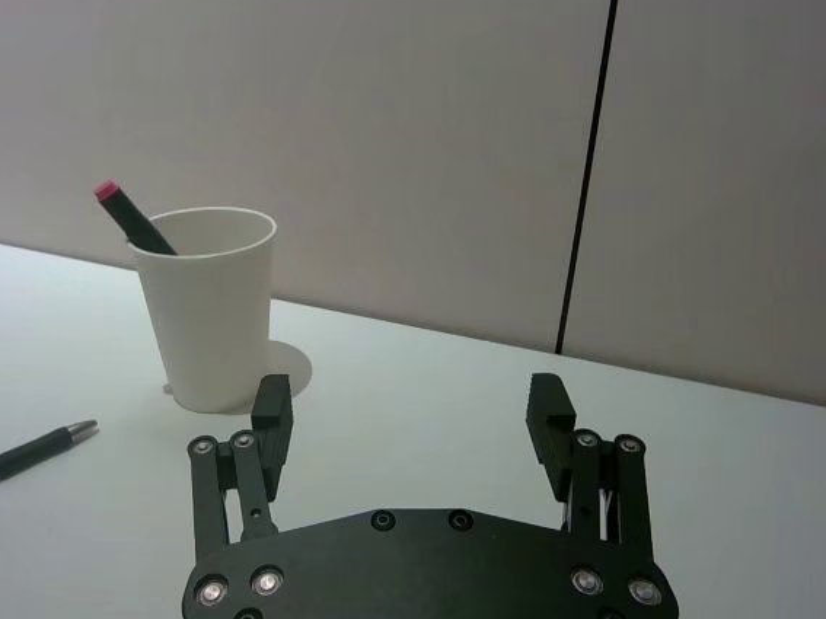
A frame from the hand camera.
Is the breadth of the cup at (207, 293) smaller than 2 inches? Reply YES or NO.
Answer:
NO
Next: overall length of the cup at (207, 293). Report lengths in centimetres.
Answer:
about 13.2 centimetres
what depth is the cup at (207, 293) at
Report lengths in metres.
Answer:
about 0.316 metres
